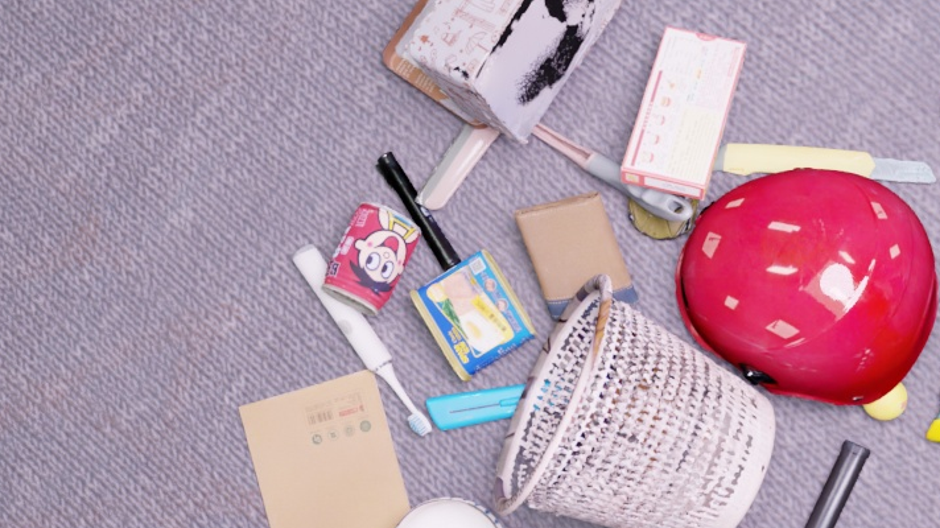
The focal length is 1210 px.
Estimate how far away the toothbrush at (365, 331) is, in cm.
119.4
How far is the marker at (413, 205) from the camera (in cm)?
118.7
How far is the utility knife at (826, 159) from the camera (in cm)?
112.5
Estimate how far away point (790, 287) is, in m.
0.987
